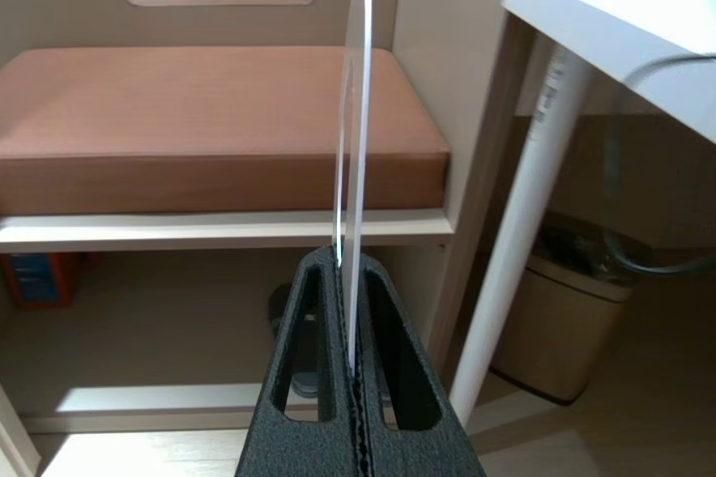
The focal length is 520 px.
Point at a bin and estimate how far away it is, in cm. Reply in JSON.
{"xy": [566, 323], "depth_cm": 89.7}
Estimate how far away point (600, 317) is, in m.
0.847
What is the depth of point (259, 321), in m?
1.090
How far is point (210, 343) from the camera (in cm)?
104.6
